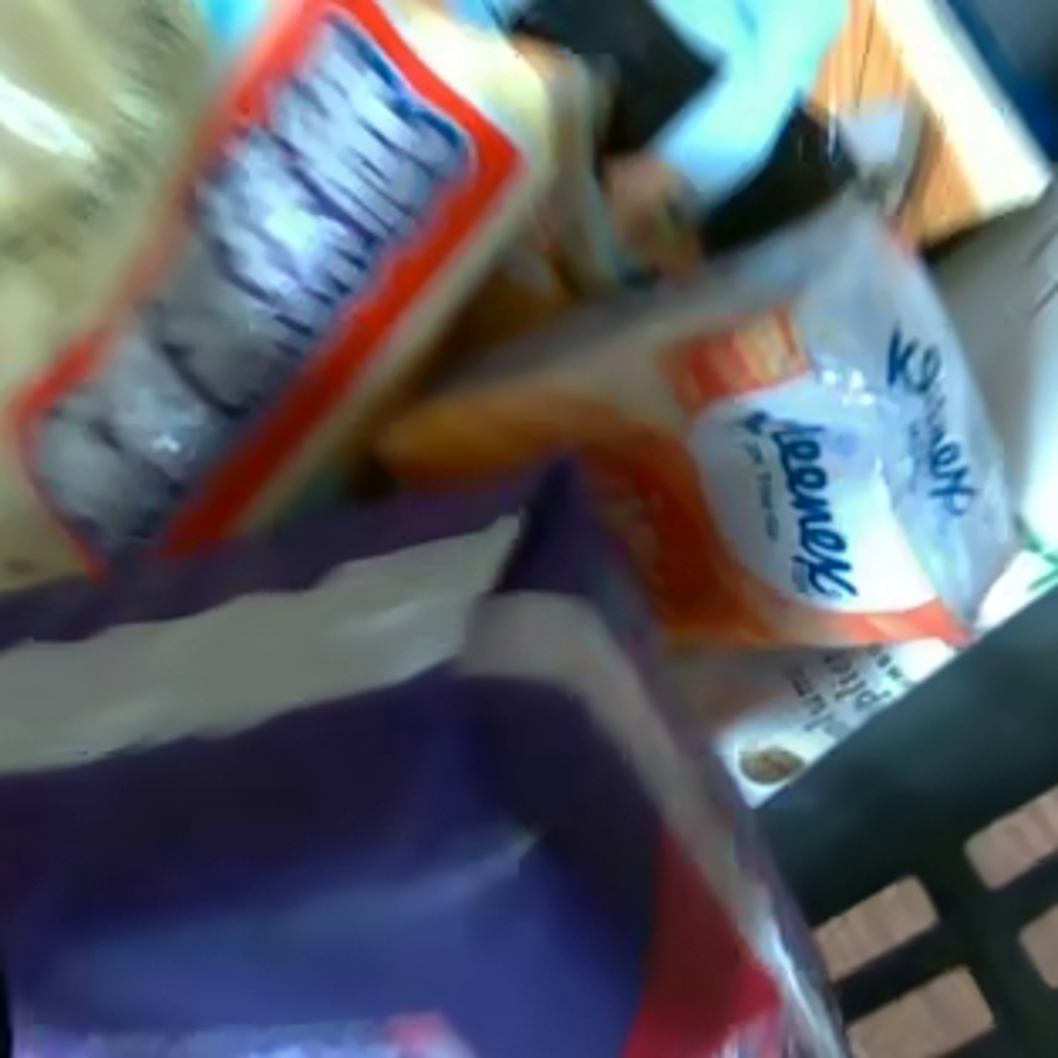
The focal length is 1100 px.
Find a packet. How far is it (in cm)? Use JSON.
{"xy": [763, 406], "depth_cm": 12.7}
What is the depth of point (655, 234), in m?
0.143
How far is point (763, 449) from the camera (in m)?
0.130
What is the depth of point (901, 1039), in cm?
18.9
